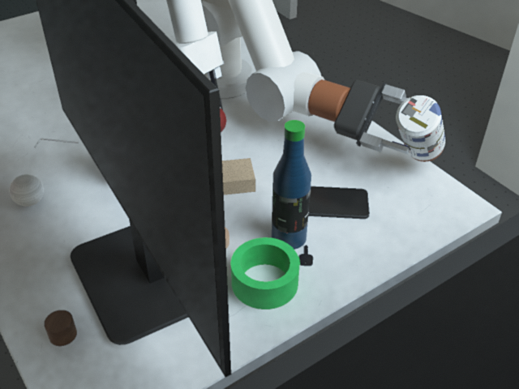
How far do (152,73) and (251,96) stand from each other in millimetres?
660

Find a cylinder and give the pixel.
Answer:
(60,327)

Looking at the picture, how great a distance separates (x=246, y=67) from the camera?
1.414 metres

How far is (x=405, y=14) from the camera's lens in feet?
11.623

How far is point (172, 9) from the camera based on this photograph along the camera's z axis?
1044mm

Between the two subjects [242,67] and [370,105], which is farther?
[242,67]

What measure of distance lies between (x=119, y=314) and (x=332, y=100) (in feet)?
1.734

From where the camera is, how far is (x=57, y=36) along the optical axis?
0.911 metres

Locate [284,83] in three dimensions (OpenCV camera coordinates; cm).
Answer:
(4.5, -20.3, 115.6)

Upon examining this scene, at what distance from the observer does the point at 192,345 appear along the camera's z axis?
0.907 m

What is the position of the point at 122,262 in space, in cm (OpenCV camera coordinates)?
(-22.0, 11.0, 101.1)

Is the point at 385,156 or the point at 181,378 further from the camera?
the point at 385,156

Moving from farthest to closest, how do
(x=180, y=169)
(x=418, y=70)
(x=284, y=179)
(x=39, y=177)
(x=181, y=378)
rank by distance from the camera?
(x=418, y=70), (x=39, y=177), (x=284, y=179), (x=181, y=378), (x=180, y=169)

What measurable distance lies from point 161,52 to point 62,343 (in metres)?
0.540

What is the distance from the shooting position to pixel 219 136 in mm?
489

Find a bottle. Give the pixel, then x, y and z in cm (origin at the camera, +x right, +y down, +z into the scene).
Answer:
(291, 189), at (4.9, -0.8, 95.8)

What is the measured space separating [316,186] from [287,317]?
294 millimetres

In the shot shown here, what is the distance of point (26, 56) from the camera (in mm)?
1514

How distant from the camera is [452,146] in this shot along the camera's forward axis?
104.15 inches
